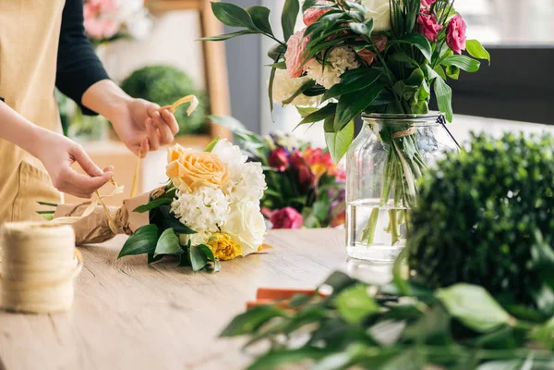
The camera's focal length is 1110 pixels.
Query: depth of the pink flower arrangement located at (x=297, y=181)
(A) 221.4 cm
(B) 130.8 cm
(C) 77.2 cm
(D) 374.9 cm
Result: (A) 221.4 cm
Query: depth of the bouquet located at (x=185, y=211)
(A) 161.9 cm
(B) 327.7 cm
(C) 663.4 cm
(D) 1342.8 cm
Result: (A) 161.9 cm
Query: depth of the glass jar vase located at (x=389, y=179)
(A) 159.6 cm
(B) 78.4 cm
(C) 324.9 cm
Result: (A) 159.6 cm
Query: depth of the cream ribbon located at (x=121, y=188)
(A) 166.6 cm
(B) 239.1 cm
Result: (A) 166.6 cm
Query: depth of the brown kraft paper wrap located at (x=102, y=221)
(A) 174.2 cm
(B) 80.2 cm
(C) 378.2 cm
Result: (A) 174.2 cm
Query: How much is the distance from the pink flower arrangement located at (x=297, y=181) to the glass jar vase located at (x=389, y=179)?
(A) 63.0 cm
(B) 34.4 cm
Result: (A) 63.0 cm
